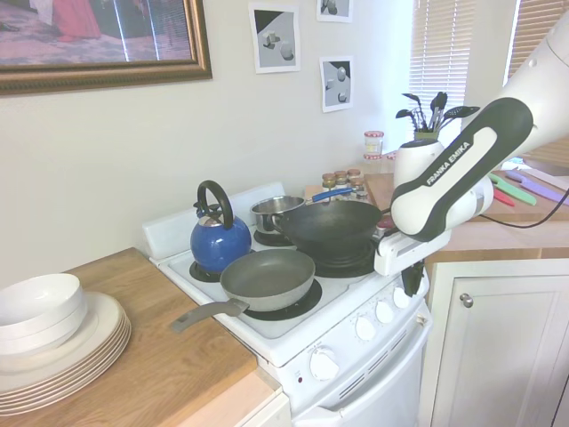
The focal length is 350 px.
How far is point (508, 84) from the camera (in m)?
0.419
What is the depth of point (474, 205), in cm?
55.0
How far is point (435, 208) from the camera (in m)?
0.505
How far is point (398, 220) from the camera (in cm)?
55.7
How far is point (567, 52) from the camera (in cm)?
36.1
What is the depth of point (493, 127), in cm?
41.5
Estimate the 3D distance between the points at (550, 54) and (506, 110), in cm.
6.7
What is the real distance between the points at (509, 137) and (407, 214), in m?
0.176
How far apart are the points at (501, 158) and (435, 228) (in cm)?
13.6
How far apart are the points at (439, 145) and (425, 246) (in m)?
0.221
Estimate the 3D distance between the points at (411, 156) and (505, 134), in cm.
21.2
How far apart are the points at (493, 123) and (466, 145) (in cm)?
4.1
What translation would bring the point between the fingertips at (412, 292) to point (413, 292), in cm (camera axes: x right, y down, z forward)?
-0.2, -0.4, -1.6
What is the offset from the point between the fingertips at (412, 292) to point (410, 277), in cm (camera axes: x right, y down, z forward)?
-1.7, -4.1, -3.7
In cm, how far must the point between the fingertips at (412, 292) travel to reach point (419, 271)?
6.0
